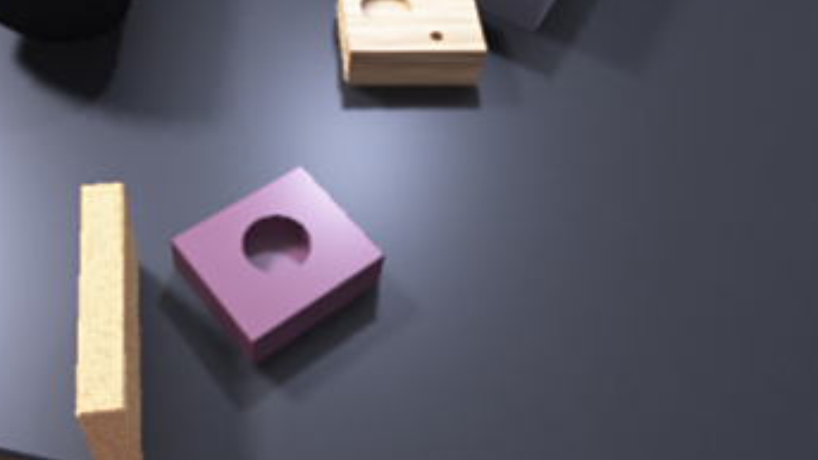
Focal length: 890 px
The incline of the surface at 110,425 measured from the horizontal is 90°.
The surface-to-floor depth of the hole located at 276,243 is 0.4 in.
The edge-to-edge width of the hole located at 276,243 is 1.0 in.
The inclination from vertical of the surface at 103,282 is 90°.
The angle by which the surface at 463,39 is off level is 3°.
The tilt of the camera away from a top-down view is 35°.
